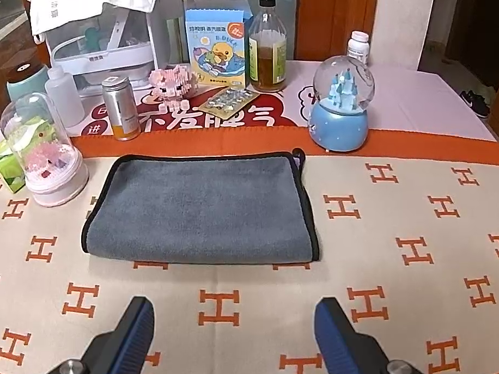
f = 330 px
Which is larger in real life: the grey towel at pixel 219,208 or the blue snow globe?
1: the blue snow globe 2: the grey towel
2
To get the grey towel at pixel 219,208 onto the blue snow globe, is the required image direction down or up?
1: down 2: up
2
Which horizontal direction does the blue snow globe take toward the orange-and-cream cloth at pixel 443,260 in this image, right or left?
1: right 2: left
1
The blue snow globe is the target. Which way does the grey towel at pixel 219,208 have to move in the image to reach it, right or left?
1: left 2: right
2
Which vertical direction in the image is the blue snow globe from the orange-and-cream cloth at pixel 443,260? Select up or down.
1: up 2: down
1
